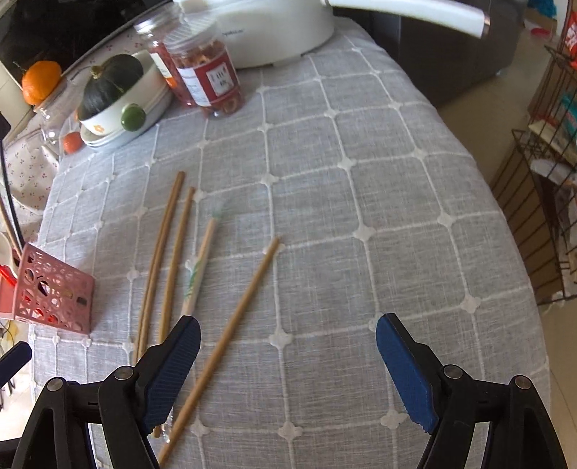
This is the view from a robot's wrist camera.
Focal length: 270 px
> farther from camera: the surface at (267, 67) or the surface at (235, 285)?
the surface at (267, 67)
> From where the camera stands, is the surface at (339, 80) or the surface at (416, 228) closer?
the surface at (416, 228)
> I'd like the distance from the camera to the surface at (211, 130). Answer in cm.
29 centimeters
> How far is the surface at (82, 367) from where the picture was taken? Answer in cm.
20 centimeters
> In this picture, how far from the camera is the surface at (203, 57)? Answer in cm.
21 centimeters
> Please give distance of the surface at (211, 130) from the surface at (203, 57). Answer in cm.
9 centimeters
